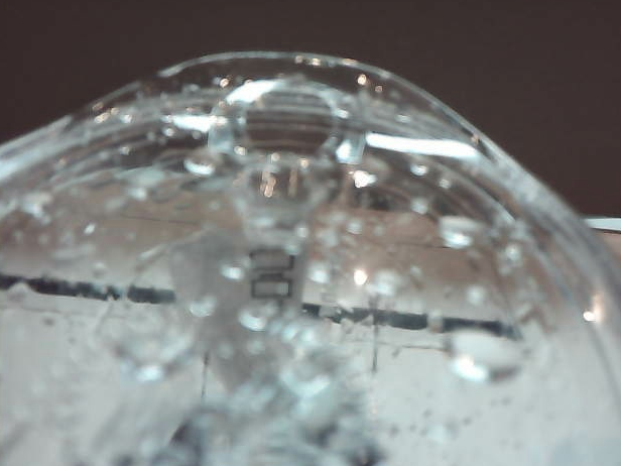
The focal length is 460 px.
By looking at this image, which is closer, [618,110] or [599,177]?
[618,110]

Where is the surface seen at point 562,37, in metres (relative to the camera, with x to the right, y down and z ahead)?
(0.170, -0.132, 0.308)

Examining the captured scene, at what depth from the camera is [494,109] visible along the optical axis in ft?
1.133

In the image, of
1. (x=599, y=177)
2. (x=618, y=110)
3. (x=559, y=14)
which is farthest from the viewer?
(x=599, y=177)

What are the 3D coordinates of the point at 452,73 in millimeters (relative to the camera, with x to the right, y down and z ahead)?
(102, -115, 331)

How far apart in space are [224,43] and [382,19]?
11.3 cm

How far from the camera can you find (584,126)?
1.143 ft

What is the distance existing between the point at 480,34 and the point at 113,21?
0.254 metres

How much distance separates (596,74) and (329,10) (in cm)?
19.4

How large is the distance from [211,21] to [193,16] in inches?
0.49

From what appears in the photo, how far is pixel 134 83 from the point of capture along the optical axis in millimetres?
355

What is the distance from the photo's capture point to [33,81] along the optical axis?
14.24 inches

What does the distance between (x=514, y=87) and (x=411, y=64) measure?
78 mm

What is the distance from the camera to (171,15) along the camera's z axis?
0.321 meters

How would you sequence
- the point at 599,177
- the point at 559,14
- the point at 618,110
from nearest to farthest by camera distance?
the point at 559,14, the point at 618,110, the point at 599,177

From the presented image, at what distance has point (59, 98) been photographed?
0.370 metres

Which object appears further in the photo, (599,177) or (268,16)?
(599,177)

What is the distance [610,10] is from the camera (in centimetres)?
29.4

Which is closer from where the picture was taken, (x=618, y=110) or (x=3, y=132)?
(x=618, y=110)

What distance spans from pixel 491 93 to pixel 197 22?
21.7 centimetres

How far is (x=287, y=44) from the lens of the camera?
328 millimetres

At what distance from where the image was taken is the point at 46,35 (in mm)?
338

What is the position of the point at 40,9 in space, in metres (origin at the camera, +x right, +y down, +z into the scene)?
(-0.188, -0.156, 0.325)
